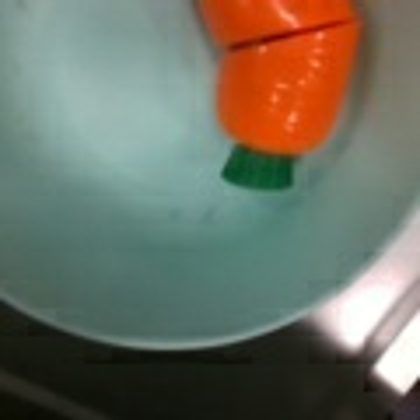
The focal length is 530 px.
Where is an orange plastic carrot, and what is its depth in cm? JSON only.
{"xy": [285, 75], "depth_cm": 13.1}
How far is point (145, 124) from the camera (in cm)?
16.5
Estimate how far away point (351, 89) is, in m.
0.15
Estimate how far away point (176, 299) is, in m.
0.15
